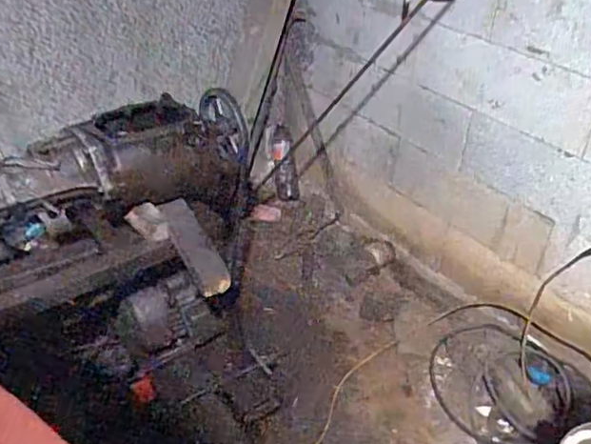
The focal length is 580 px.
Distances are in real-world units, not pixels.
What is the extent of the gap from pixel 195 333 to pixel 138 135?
20.01 inches

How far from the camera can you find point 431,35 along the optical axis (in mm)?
1555

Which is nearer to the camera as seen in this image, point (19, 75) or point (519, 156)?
point (519, 156)

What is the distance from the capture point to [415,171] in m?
1.891

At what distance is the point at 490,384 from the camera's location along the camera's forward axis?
1635 mm

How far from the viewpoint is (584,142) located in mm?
1360

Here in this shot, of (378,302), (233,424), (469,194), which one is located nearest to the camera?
(233,424)

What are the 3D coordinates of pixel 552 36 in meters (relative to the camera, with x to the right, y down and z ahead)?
(0.614, -0.441, 1.317)

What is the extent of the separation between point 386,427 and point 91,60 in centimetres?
140.1

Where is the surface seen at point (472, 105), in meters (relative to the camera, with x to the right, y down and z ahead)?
(0.508, -0.332, 1.603)

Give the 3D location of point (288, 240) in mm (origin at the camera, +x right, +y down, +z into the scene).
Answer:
(-16, 67, 2167)

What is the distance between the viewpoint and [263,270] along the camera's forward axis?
201.1 cm

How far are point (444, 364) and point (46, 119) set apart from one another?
1.432m

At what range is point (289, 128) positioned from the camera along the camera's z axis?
222.6cm

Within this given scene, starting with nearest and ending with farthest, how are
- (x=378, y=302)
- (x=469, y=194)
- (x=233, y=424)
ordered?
(x=233, y=424) → (x=469, y=194) → (x=378, y=302)

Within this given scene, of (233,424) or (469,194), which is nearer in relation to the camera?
(233,424)

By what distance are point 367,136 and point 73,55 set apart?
962mm

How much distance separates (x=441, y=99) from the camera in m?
1.680

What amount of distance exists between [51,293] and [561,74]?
1253 mm

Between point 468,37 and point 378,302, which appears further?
point 378,302

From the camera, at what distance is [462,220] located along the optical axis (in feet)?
5.799

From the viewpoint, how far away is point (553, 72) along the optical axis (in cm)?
136.8

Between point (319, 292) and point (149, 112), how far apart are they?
0.966 meters
